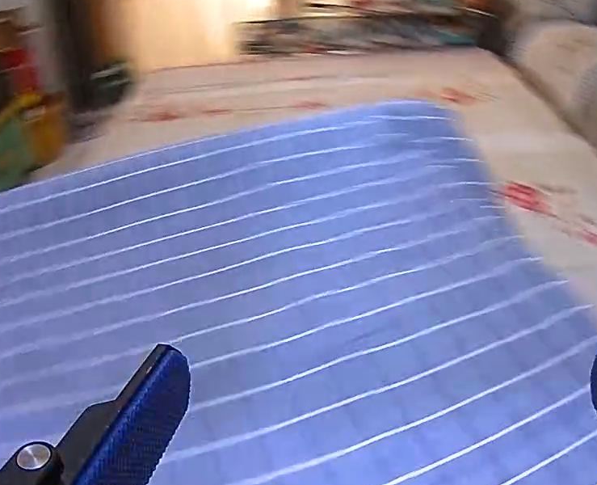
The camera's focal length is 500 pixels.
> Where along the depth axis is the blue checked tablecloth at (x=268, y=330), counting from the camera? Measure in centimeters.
~30.6 cm
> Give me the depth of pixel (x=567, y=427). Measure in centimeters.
~22.6 cm
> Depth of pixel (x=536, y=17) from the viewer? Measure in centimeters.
~177.0 cm
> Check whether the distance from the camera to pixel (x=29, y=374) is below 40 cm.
yes
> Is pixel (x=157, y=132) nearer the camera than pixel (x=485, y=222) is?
no
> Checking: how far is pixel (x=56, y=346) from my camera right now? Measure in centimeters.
~30.8 cm
